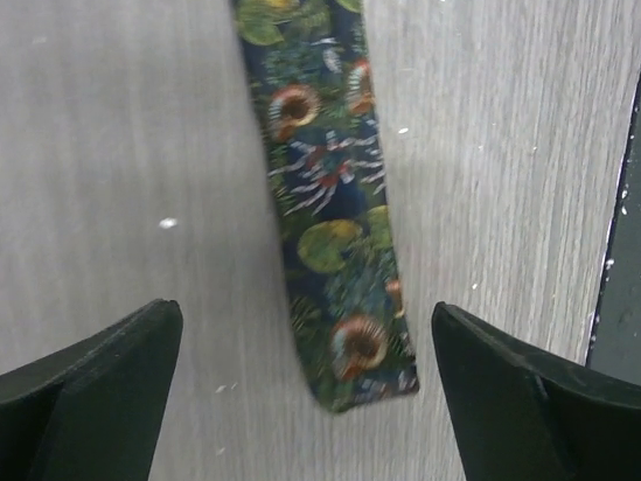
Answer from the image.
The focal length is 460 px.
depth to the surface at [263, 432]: 9in.
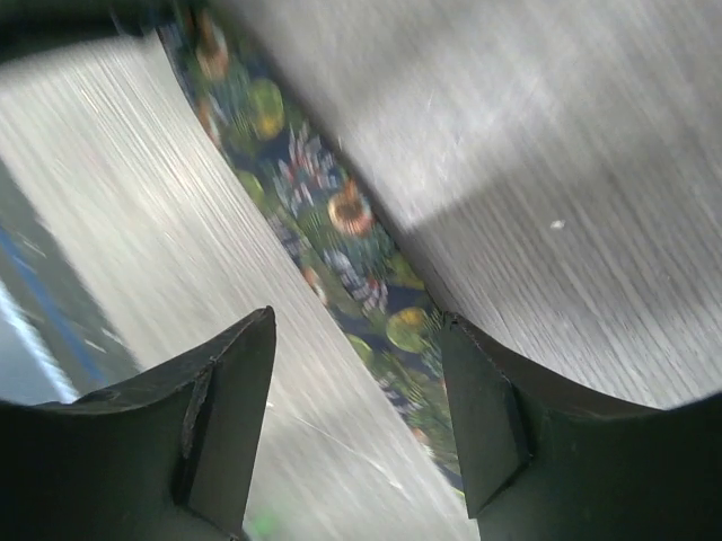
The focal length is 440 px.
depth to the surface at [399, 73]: 7in.
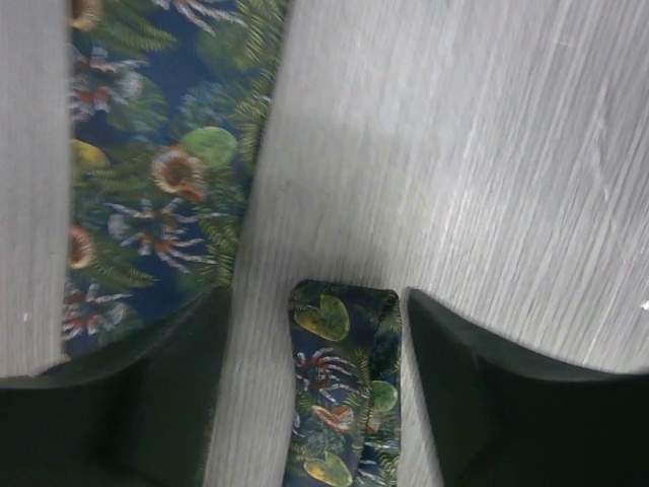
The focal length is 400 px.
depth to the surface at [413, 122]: 6in.
